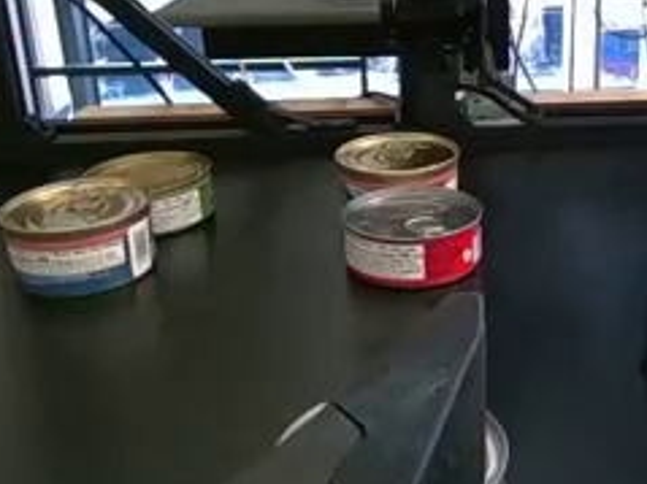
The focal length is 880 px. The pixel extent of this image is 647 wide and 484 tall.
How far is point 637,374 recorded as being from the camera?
404 mm

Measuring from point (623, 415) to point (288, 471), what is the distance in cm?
34.4

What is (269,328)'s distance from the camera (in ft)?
1.57

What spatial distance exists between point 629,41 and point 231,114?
85.24 inches

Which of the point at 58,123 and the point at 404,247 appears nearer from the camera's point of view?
the point at 404,247

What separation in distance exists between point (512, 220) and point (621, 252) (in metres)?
0.09

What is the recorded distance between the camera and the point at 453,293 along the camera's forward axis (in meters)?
0.50

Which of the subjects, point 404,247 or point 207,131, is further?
point 207,131

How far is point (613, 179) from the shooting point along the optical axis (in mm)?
644

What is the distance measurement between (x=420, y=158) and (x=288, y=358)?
0.21 meters

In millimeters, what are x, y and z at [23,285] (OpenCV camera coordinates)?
(-171, 24, 555)

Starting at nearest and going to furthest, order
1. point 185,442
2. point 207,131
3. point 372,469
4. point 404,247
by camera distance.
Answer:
point 372,469 → point 185,442 → point 404,247 → point 207,131

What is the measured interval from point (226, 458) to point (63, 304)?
0.615 ft

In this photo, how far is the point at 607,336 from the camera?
17.29 inches

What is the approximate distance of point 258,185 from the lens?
27.00 inches

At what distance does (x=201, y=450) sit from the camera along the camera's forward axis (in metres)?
0.39

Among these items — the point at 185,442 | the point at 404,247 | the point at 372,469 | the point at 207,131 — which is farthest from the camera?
the point at 207,131

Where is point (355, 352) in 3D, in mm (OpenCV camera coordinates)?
(18, 55, 447)

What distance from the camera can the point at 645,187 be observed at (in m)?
0.62

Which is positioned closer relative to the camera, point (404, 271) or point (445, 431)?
point (445, 431)

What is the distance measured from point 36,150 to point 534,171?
40.9 centimetres

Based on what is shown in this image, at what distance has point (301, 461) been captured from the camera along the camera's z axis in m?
0.07

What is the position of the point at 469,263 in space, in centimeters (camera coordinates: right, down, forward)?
(8.7, 1.3, 51.5)
